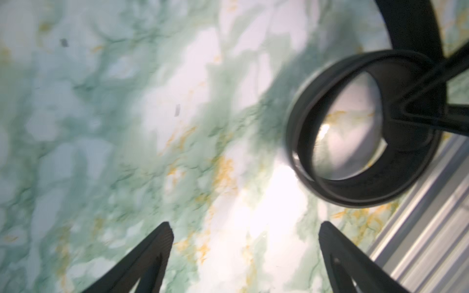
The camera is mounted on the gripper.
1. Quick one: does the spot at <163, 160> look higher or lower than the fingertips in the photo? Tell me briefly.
The spot at <163, 160> is higher in the photo.
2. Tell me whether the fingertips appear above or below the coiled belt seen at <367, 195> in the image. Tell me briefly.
The fingertips appear below the coiled belt seen at <367, 195> in the image.
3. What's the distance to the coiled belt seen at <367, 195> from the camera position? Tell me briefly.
14.7 centimetres, roughly.
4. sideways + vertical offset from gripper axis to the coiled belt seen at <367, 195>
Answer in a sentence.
Move the gripper 11.2 centimetres right and 2.2 centimetres down.
